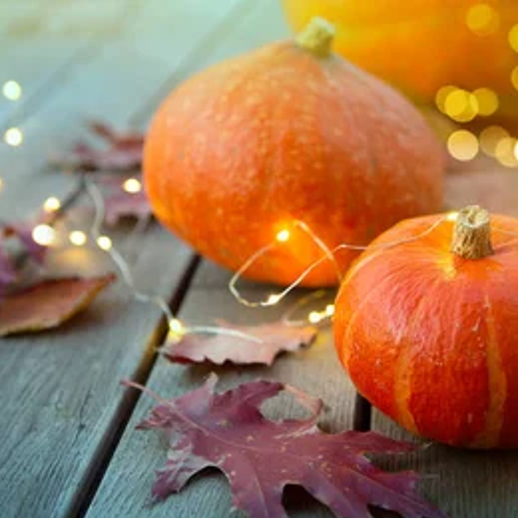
The orange pumpkin near (481, 331) sits 77 cm from the camera.
Relative to the camera, the small orange pumpkin near (287, 160) sits at a depth of 92 cm.
Measured in 3D, the distance from the surface at (283, 114) to the small orange pumpkin near (287, 160) is 3 cm.
The orange pumpkin near (481, 331) lies at a distance from the surface at (449, 70) of about 51 cm.
